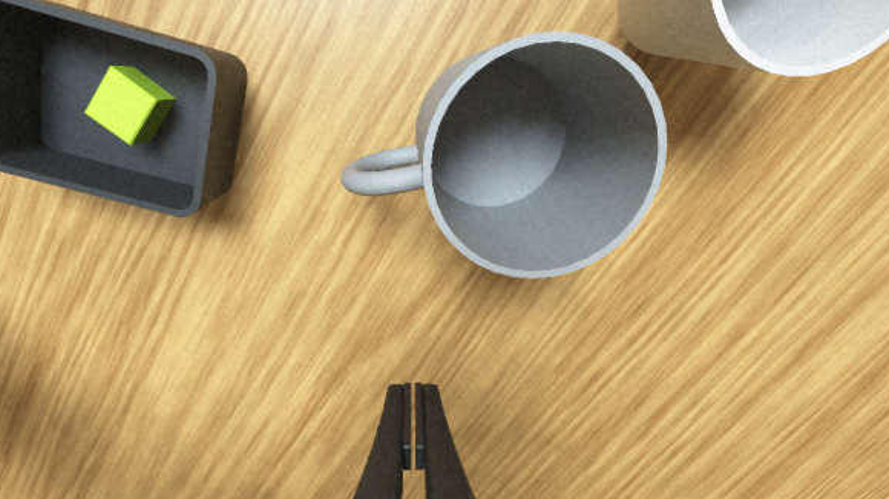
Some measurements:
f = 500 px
the tray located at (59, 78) lateral offset from the fingertips (m; positive means right) = -0.190
delta to the mug located at (531, 153) (gripper frame) (m; positive means right and down and forward) = 0.068, -0.019, 0.196
measured fingertip distance to the block (m) = 0.227
approach-axis distance from the fingertips to the tray (m) = 0.195
claw alignment to the spot at pixel (180, 496) (m; use signs: + is right and down) = -0.175, 0.237
the spot at pixel (180, 496) ahead of fingertips along the tool axis (m) = 0.186
the spot at pixel (612, 489) separation from fingertips (m) = 0.337
